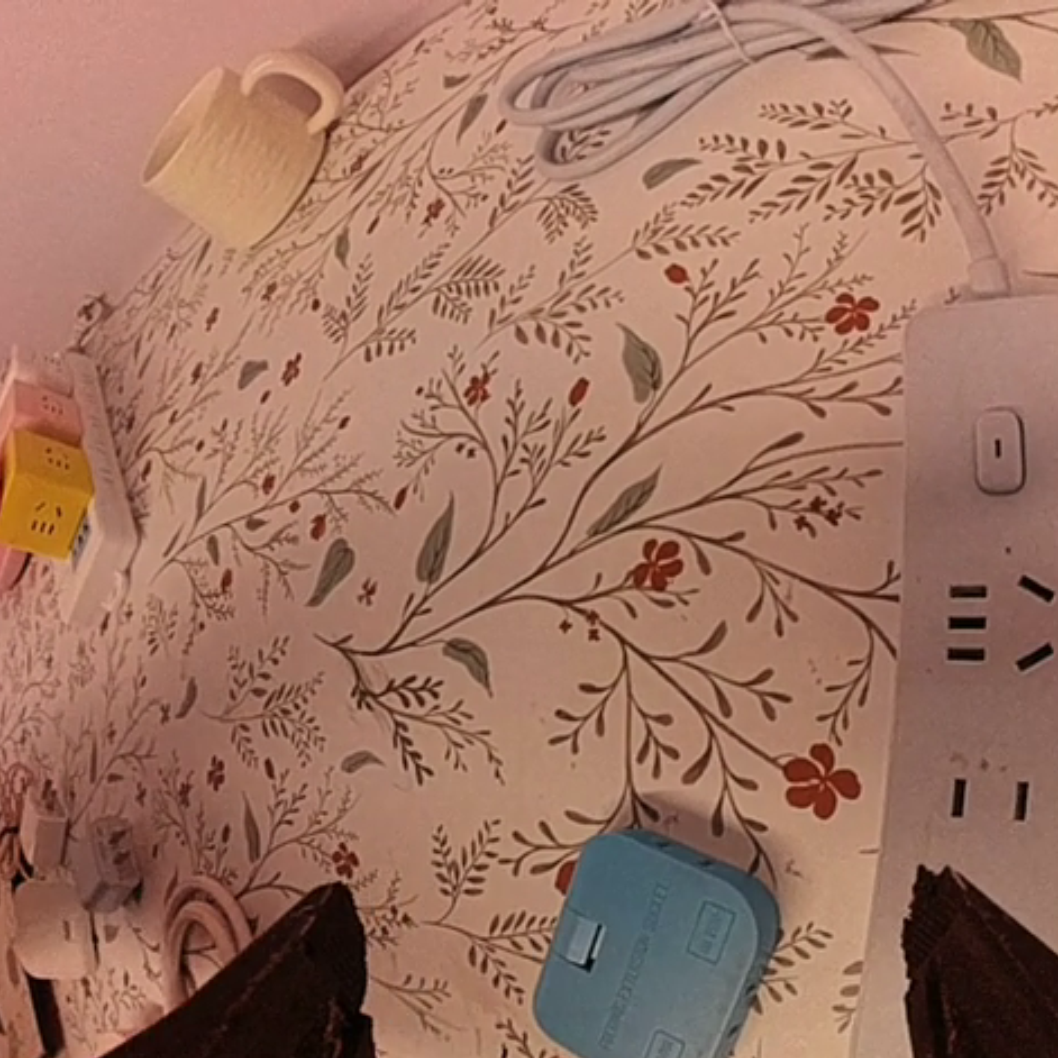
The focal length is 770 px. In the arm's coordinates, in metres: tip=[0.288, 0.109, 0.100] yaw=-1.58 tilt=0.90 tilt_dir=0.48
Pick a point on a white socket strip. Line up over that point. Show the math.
White socket strip: at (998, 675)
Where the gripper would land: (837, 852)
Offset right in the image ≈ 0.044 m
Offset up in the image ≈ 0.035 m
Image right, in the arm's axes = (cos(yaw), sin(yaw)) = (cos(-1.58), sin(-1.58)) = (-0.009, -1.000)
Image up, in the arm's axes = (-sin(yaw), cos(yaw)) = (1.000, -0.009)
Move = offset right × image right + offset up × image up = 0.044 × (-0.009, -1.000) + 0.035 × (1.000, -0.009) = (0.035, -0.044) m
New position = tip + move = (0.288, 0.109) + (0.035, -0.044) = (0.323, 0.065) m
Length of the move = √(0.035² + (-0.044)²) = 0.056 m
Lined up already (within 0.02 m)? 0.056 ≥ 0.02, so no
